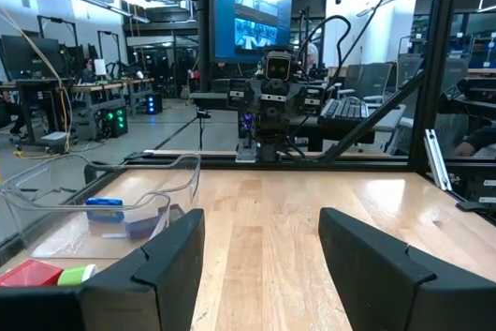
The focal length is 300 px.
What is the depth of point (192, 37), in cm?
539.3
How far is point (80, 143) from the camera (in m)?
4.261
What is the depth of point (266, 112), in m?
0.594
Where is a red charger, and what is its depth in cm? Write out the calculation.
Location: (34, 274)
Endpoints: (7, 272), (62, 272)
Apparent size = 62 − 7 = 55 px
Actual size ≈ 6.4 cm
Distance = focal length × actual size ÷ apparent size = 300 × 6.4 ÷ 55 = 34.9 cm
